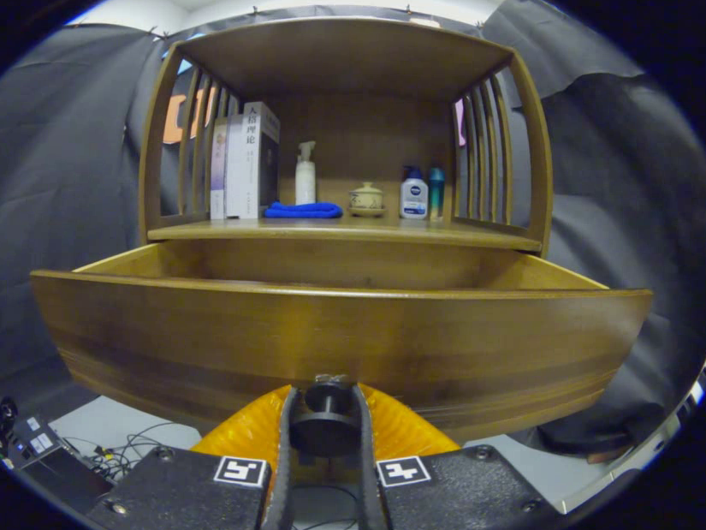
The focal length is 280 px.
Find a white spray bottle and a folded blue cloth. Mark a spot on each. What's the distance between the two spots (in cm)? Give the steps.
White spray bottle: pixel (306, 175), depth ≈ 56.5 cm
Folded blue cloth: pixel (302, 211), depth ≈ 49.5 cm
Gap across the image ≈ 11.7 cm
Depth gap = 56.5 - 49.5 = 7.0 cm
Distance = √(gap across the image² + depth gap²) = √(11.7² + 7.0²) = 13.6 cm
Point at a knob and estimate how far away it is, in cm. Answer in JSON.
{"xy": [326, 423], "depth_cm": 9.8}
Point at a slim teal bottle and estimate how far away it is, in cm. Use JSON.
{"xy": [437, 191], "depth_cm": 58.2}
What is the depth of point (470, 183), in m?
0.491
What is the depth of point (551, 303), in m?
0.129
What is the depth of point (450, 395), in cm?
14.5
